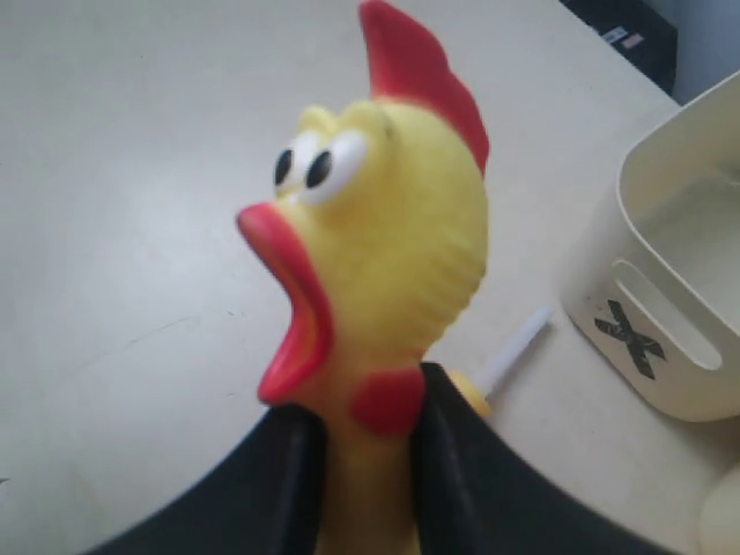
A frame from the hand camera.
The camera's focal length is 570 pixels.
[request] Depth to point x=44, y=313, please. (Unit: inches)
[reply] Somewhere near 17.7 in.
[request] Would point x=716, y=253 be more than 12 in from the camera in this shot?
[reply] yes
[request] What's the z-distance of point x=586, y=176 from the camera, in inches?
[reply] Roughly 20.6 in.
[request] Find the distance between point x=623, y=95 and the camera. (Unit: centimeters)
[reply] Somewhere near 57.0 cm.
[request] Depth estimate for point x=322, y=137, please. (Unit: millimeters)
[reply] About 99 mm.
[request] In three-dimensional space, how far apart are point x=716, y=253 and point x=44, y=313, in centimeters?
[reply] Somewhere around 54.4 cm.
